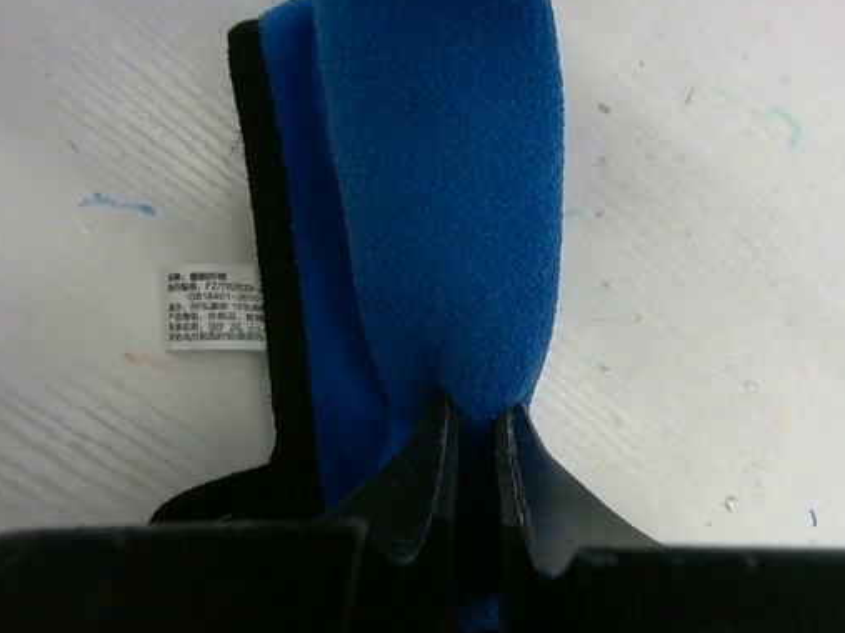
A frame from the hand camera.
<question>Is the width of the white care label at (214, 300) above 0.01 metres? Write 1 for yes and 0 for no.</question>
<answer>1</answer>
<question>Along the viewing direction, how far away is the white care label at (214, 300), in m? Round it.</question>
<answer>0.16 metres</answer>
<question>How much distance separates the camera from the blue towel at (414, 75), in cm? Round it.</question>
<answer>13 centimetres</answer>
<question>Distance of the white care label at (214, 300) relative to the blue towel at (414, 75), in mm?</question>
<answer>74 millimetres</answer>
